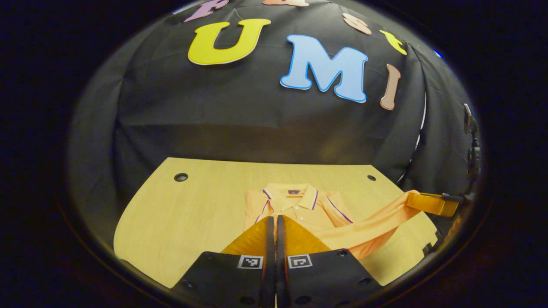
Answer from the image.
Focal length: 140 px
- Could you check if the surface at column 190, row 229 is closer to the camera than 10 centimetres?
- no
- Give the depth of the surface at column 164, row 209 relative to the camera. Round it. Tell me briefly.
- About 29 centimetres from the camera.
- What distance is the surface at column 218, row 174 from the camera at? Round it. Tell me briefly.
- Estimated at 50 centimetres.
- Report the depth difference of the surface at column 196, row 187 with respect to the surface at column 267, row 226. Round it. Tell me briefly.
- By about 30 centimetres.
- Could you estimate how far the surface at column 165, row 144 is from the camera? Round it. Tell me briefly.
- Depth: 53 centimetres.
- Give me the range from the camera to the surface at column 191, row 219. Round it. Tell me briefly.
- Roughly 29 centimetres.
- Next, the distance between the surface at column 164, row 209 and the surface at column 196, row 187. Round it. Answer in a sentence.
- I get 15 centimetres.
